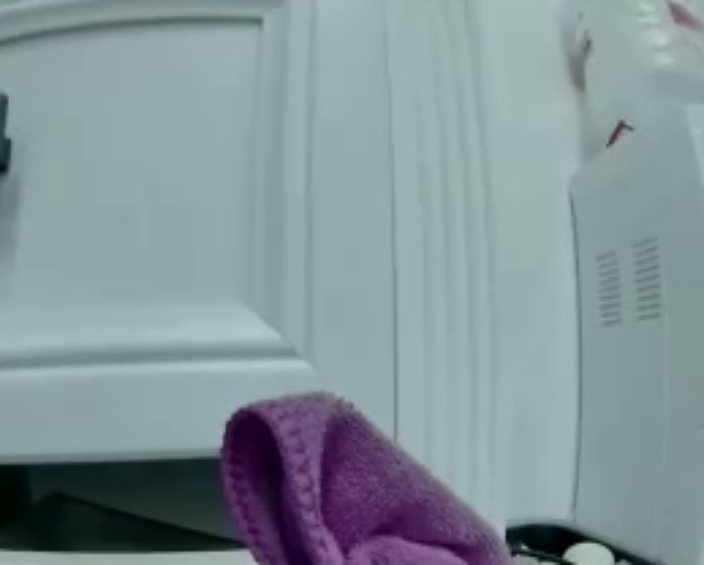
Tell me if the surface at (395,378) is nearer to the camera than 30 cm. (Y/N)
Y
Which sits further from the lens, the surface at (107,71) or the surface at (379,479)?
surface at (107,71)
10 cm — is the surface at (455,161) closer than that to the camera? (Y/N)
N
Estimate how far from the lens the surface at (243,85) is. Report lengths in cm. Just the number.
16.2
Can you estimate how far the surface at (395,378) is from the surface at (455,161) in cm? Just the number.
9.3
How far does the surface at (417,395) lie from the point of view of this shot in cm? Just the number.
14.6
